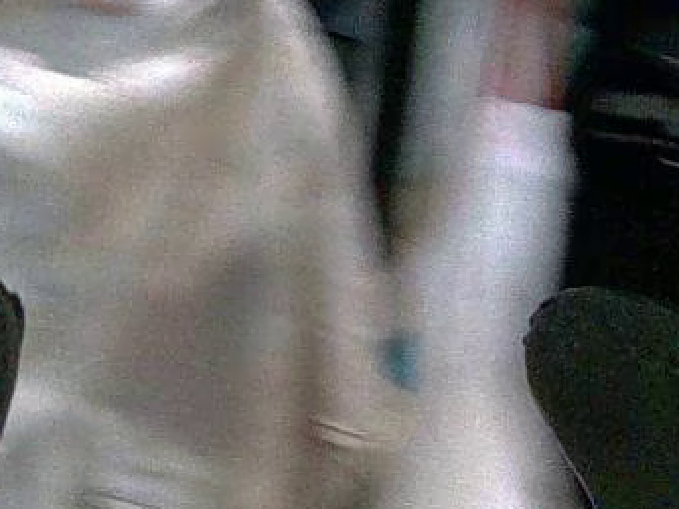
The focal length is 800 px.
(1) What distance separates the surface at column 678, row 129 from the camera in meters?
Solution: About 0.372 meters.
(2) What distance separates the surface at column 652, row 363 from the camera in meters?
Solution: About 0.082 meters.
(3) What distance separates the surface at column 636, row 419 from the camera in meters?
Solution: About 0.086 meters.
